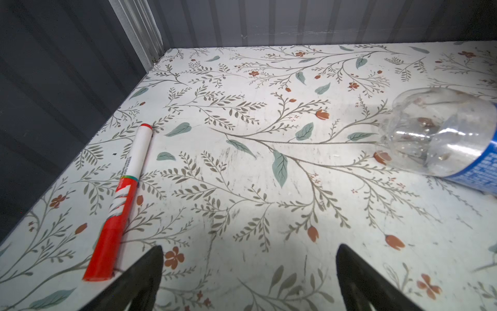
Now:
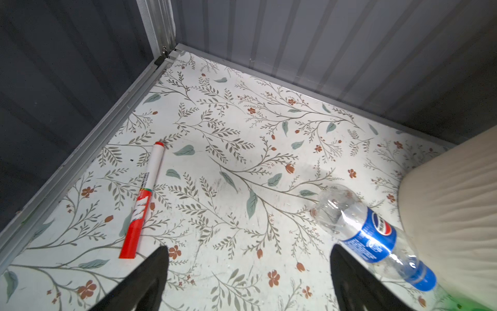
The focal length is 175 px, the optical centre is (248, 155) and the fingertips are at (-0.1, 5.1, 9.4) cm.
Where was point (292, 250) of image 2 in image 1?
[368, 218]
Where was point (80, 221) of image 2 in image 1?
[42, 240]
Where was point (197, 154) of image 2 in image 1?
[195, 129]
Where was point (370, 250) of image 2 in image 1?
out of view
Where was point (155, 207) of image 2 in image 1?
[144, 200]
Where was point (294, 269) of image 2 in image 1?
[385, 248]
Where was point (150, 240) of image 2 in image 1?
[136, 247]
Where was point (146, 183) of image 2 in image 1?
[127, 169]
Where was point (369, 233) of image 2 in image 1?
out of view
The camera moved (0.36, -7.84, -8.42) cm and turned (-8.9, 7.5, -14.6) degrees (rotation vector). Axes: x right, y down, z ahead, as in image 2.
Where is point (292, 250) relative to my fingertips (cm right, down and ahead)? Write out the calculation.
In image 1: (368, 218)
Lens distortion: small, but non-square pixels can throw off triangulation
Depth: about 24.0 cm
Right of the camera: about 6.1 cm
Down from the camera: about 12.2 cm
Offset = (right, down, depth) - fingertips = (6.1, 12.2, 24.0) - (-0.1, 5.1, 9.4) = (6.2, 7.1, 14.6) cm
Between the fingers? no
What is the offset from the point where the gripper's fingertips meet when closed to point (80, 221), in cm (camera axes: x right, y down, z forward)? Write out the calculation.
In image 1: (42, 240)
Lens distortion: small
With the camera's turn undone = (42, 240) rotated by (8.9, -7.5, 14.6) degrees = (-26, 157)
Parallax in x = -26 - 80 = -106 px
Pixels from centre = -26 - 248 = -274 px
Depth = (focal length * move right - pixels from centre * move ahead) / parallax = (175 * 0.36 - (-274) * (-8.42)) / (-106) = (63 - 2307.08) / (-106) = -2244.08 / (-106) = 21.2 cm
Right of the camera: about -20.5 cm
Down from the camera: about 7.5 cm
Offset = (right, down, depth) - fingertips = (-20.5, 7.5, 21.2) - (-0.1, 5.1, 9.4) = (-20.4, 2.4, 11.8) cm
Between the fingers? no
